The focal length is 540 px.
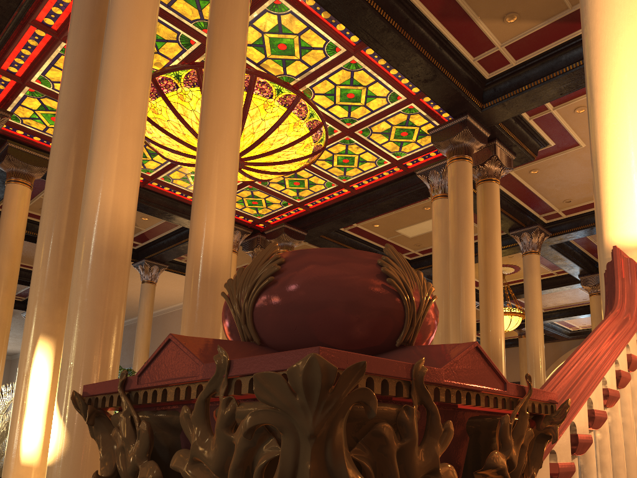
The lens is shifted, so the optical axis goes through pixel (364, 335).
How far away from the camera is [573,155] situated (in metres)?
9.14

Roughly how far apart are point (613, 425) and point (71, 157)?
444 cm

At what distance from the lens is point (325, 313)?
61 cm

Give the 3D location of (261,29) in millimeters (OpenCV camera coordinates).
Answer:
(-1226, -3610, 6387)

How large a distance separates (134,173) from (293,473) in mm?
3925

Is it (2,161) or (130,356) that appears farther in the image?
(130,356)

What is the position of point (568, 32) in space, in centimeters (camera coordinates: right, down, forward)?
(242, -360, 642)

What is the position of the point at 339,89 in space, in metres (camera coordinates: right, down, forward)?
(-0.34, -3.39, 7.45)

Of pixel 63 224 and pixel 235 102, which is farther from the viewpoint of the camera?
pixel 235 102

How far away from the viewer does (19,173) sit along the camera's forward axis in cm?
842

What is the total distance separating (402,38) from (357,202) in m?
4.58

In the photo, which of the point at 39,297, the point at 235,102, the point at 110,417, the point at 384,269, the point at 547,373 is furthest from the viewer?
the point at 547,373

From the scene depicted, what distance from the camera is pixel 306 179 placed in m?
9.97

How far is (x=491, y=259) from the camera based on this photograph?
26.2 ft

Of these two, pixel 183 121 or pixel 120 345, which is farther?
pixel 183 121

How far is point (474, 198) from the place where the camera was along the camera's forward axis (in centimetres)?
1006

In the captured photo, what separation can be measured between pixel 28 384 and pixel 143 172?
6.84m

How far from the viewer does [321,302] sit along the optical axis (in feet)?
2.00

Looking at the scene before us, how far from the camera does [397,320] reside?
0.64 m

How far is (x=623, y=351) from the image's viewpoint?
170cm

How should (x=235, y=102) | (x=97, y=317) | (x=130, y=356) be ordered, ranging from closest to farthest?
(x=97, y=317)
(x=235, y=102)
(x=130, y=356)

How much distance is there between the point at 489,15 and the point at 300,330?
6.82 metres

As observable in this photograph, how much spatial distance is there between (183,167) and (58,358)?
6.41m
